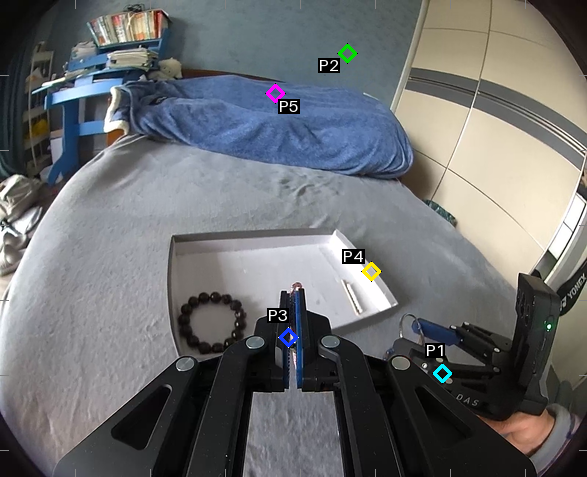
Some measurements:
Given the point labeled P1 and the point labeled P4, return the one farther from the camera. The point labeled P4
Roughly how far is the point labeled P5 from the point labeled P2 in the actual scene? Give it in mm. About 988 mm
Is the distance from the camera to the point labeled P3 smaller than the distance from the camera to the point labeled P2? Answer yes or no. Yes
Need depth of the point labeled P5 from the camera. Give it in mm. About 898 mm
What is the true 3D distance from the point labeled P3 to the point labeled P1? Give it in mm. About 140 mm
